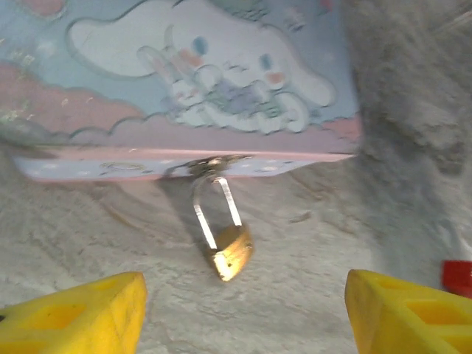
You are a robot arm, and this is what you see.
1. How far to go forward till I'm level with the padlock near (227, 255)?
6.5 centimeters
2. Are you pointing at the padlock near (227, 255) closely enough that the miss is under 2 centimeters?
Nope
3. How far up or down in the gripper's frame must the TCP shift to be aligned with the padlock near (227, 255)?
Down by 4.3 centimeters
